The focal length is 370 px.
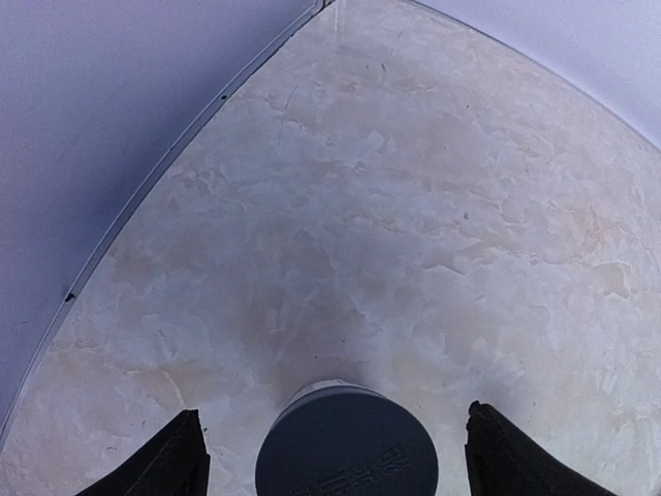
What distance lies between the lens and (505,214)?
0.779 ft

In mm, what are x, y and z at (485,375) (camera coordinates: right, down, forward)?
(94, 77, 199)

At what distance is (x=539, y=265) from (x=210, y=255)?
22.0 centimetres

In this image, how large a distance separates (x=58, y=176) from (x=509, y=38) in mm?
440

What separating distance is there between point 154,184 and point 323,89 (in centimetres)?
14.7

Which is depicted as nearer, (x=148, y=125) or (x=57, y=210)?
(x=57, y=210)

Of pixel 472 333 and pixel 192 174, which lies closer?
pixel 472 333

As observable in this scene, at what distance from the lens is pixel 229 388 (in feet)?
0.628

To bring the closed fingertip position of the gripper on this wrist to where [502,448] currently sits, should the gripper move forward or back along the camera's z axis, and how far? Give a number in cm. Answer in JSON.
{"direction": "back", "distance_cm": 2.3}

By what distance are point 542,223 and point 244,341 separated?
8.66 inches

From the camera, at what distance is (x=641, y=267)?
0.230 meters

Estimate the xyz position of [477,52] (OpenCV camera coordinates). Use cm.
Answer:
(14.1, -19.0, 29.9)

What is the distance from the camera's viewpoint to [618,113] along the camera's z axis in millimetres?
304

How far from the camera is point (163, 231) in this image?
221 mm

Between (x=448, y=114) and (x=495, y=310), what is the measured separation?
15.5cm

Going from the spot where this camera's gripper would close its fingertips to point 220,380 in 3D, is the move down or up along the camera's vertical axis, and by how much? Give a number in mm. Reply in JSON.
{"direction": "down", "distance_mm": 24}

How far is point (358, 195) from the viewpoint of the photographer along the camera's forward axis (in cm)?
23.6

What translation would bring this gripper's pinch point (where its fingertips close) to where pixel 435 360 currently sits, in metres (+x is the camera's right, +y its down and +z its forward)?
(0.060, 0.015, 0.107)

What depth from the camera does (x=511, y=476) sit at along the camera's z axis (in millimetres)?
65

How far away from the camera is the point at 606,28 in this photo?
0.242m

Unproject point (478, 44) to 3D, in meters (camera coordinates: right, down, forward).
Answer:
(0.146, -0.201, 0.303)

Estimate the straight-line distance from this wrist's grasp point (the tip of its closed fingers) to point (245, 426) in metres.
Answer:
0.114

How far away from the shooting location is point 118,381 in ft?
0.614

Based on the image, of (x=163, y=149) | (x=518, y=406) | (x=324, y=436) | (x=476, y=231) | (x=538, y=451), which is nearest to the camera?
(x=538, y=451)

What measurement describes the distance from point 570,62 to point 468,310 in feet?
1.015

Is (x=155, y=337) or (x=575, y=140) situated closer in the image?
(x=155, y=337)

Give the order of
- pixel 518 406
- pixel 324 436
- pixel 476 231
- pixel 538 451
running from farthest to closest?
pixel 476 231 → pixel 518 406 → pixel 324 436 → pixel 538 451
